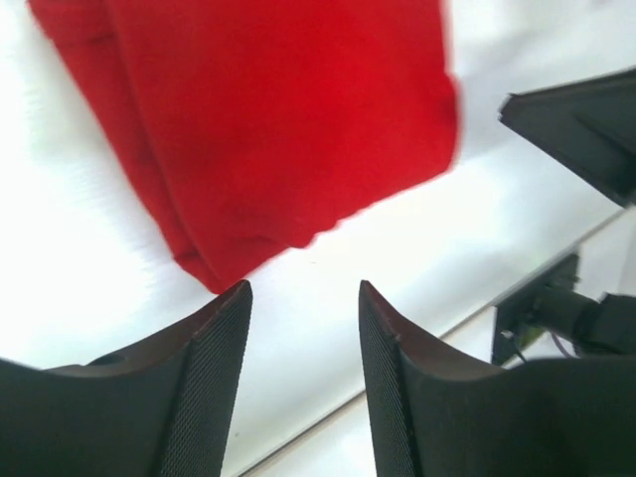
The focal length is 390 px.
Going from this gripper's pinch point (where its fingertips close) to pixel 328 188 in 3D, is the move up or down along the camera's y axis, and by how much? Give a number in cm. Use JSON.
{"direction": "up", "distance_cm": 5.1}

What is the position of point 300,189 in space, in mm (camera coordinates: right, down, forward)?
(-11, -32, 238)

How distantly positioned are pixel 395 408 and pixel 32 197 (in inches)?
8.19

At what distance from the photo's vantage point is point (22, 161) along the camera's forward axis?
0.619 feet

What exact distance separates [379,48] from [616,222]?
617mm

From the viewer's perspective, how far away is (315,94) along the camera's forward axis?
22.7 centimetres

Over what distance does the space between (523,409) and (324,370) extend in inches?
13.23

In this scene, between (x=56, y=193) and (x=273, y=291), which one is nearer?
(x=56, y=193)

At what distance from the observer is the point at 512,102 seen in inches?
9.04

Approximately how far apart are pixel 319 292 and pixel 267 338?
55mm

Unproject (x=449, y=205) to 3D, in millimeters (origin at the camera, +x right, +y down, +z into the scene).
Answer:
(130, -37, 386)

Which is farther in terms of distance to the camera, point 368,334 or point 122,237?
point 122,237

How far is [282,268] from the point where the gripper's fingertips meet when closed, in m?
0.148

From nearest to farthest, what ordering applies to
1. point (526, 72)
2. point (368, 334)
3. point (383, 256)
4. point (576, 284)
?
point (368, 334), point (383, 256), point (526, 72), point (576, 284)

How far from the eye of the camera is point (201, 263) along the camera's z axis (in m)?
0.234

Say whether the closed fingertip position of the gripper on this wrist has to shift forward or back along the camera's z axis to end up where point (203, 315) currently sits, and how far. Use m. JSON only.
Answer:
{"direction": "back", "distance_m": 0.045}

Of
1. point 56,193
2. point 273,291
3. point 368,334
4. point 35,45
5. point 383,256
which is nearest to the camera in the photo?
point 368,334

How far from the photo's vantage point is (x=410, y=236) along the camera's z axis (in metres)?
0.367

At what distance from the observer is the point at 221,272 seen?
23.2 centimetres

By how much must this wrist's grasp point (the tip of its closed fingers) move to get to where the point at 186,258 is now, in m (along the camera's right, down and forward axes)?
(-0.073, -0.007, 0.085)

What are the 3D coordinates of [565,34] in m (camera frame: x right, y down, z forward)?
(0.265, -0.223, 0.413)

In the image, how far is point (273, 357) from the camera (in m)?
0.316

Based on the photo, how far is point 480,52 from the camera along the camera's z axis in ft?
1.139

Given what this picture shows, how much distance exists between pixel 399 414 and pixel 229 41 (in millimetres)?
193

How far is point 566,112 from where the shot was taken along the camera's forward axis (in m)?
0.215

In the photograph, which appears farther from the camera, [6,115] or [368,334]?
[6,115]

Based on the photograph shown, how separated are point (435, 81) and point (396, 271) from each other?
168 mm
